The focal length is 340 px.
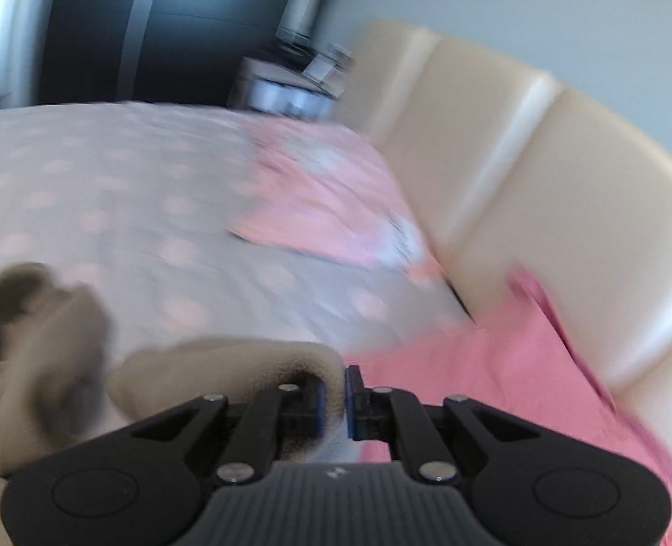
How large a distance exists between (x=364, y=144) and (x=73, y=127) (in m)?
0.832

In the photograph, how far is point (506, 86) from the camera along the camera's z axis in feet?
1.988

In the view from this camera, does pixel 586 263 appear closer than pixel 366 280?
Yes

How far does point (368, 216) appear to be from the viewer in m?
0.714

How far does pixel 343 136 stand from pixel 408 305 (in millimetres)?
547

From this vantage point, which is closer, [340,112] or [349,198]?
[349,198]

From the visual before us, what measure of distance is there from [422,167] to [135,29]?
71.76 inches

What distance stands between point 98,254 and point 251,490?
0.548 m

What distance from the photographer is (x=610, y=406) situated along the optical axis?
351 mm

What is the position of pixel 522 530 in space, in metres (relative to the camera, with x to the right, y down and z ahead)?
(0.028, 0.039, 0.036)

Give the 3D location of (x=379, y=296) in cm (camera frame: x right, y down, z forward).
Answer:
(7.9, 4.3, 62.8)

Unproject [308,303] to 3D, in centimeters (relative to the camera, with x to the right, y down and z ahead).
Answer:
(-4.4, 4.8, 55.0)

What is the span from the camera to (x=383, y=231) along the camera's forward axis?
0.708 meters

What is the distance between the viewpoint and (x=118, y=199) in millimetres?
562

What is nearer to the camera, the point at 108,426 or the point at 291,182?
the point at 108,426

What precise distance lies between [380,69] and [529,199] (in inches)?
29.43

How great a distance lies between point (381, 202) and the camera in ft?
2.485

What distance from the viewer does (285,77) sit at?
125.5 cm

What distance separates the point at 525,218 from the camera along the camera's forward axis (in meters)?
0.582

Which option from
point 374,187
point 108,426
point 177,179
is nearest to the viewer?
point 108,426

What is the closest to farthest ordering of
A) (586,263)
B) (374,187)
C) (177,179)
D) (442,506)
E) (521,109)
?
(442,506), (586,263), (521,109), (177,179), (374,187)

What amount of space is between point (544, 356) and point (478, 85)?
61.5 centimetres

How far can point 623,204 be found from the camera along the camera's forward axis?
1.312 ft
